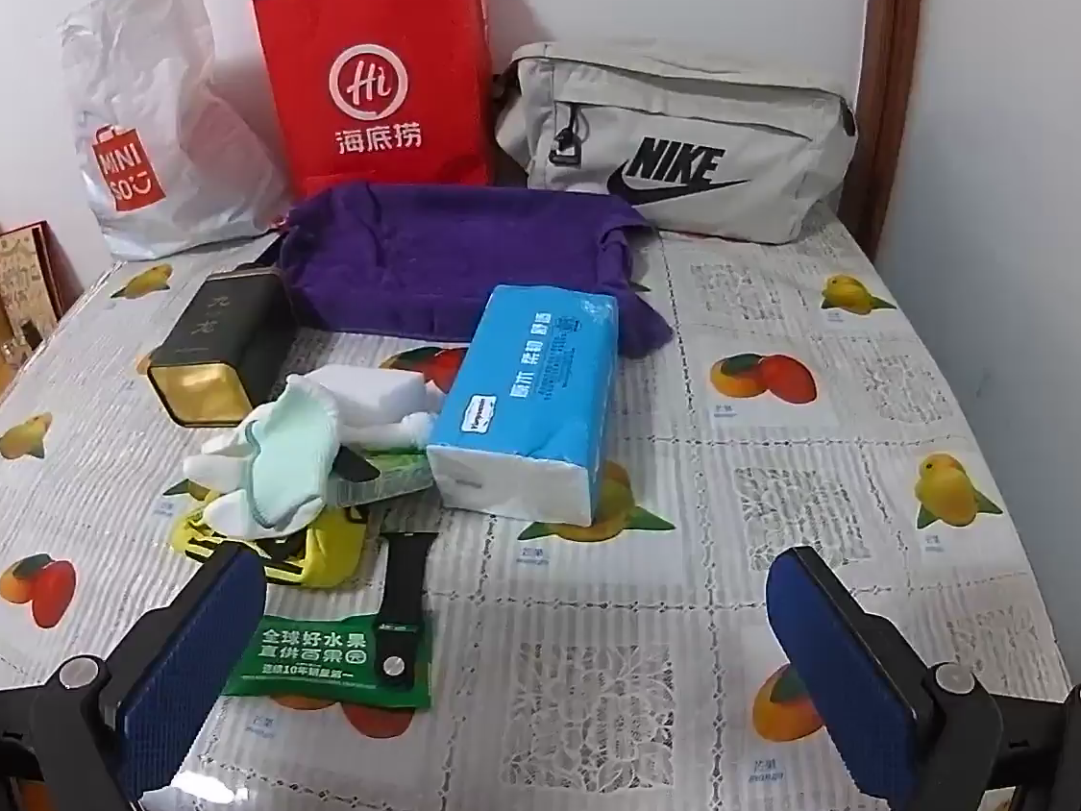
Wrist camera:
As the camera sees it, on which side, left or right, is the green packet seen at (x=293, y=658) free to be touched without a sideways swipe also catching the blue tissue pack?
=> left
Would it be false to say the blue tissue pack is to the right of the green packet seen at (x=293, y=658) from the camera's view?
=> no
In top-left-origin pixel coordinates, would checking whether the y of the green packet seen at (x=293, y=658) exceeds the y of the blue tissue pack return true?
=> yes
